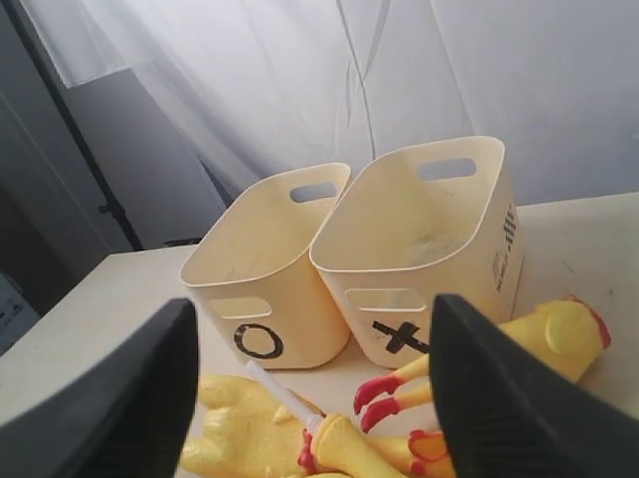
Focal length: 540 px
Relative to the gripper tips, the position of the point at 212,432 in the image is lower.
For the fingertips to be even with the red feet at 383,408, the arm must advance 11.2 inches.
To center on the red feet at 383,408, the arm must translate right.
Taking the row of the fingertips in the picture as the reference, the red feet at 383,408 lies below it.
